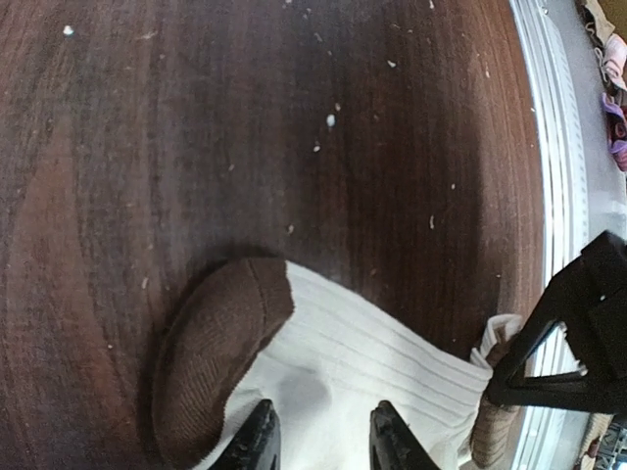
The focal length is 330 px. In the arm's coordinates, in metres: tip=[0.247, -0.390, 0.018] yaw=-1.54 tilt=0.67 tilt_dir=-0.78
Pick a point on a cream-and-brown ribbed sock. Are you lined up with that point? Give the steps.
Cream-and-brown ribbed sock: at (238, 308)
Going straight down, the gripper lands at: (311, 404)
Gap right in the picture ≈ -0.025 m
Gap up in the picture ≈ 0.036 m
Picture right, in the arm's axes = (cos(yaw), sin(yaw)) = (cos(-1.54), sin(-1.54)) = (0.031, -1.000)
Picture up, in the arm's axes = (-sin(yaw), cos(yaw)) = (1.000, 0.031)
Move = gap right · picture right + gap up · picture up = -0.025 · (0.031, -1.000) + 0.036 · (1.000, 0.031) = (0.035, 0.026) m
Target = tip + move = (0.247, -0.390) + (0.035, 0.026) = (0.282, -0.364) m
Distance to move = √(0.035² + 0.026²) = 0.044 m
Lined up (within 0.02 m)? 0.044 ≥ 0.02, so no
